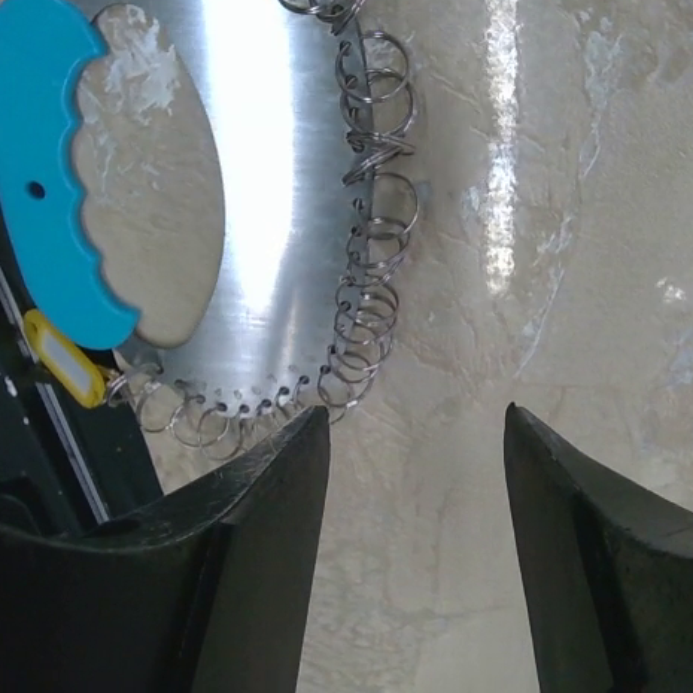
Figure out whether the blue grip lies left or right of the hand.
Left
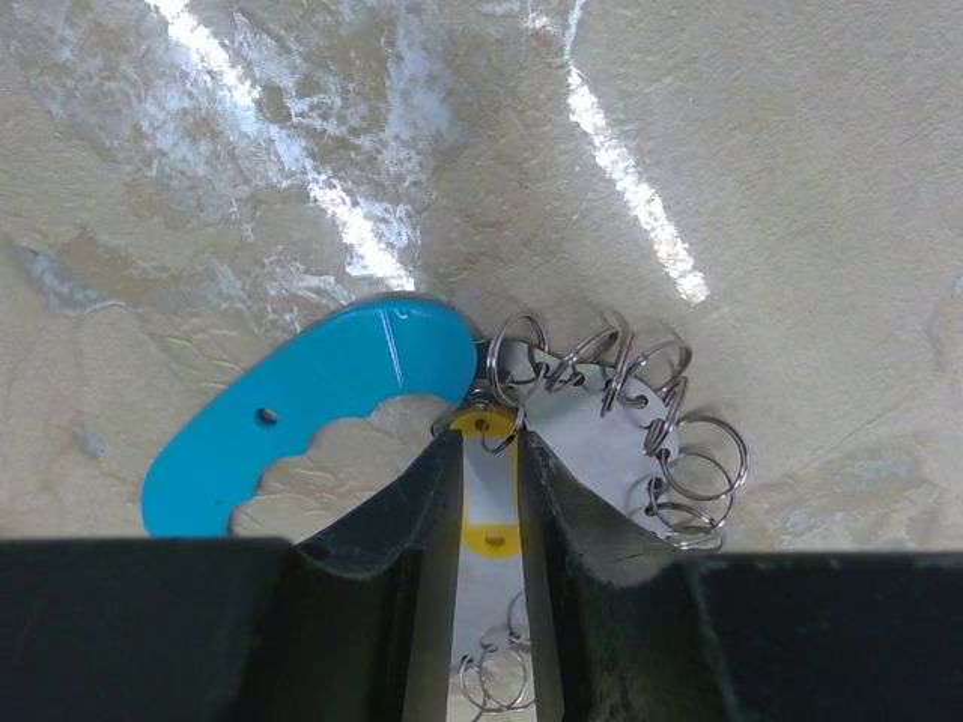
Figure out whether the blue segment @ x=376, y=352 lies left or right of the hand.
Left
